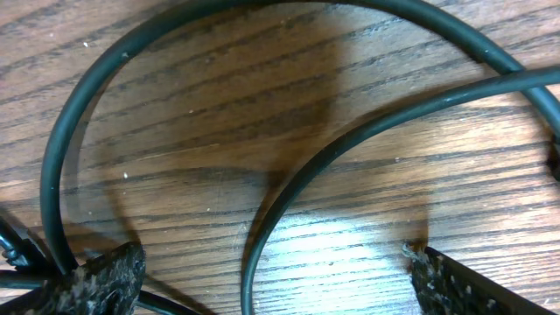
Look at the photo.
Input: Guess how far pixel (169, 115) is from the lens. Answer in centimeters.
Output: 7.6
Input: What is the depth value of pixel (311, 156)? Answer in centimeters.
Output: 8.0
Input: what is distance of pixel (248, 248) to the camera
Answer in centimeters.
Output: 9.4
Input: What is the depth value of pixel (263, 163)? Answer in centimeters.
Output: 8.1
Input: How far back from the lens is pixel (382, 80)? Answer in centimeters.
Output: 7.2
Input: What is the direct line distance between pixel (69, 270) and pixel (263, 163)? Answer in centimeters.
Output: 7.2
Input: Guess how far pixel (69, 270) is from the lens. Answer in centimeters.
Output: 9.0
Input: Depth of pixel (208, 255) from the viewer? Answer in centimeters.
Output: 9.5
